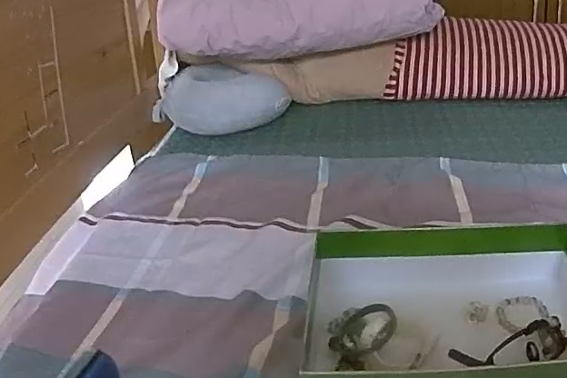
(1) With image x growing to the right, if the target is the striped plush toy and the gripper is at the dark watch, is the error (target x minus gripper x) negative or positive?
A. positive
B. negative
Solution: A.
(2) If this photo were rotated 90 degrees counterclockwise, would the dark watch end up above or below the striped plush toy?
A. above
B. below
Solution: B.
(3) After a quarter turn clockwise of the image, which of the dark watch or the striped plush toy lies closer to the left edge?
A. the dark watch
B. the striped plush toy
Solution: A.
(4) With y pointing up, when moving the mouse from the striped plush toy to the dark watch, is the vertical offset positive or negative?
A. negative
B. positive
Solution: A.
